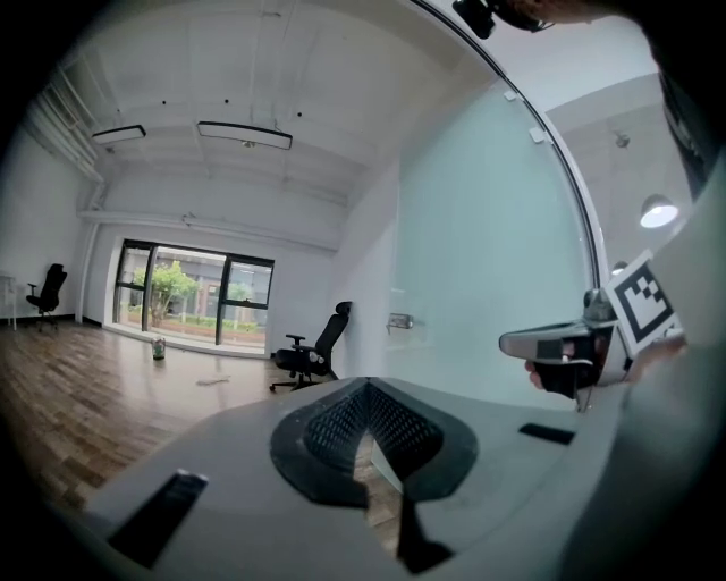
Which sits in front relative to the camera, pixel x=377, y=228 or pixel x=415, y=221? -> Pixel x=415, y=221
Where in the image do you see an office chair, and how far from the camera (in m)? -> x=311, y=355, 1.8 m
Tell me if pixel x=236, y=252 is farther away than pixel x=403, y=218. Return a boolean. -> True
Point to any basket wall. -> Basket wall not found
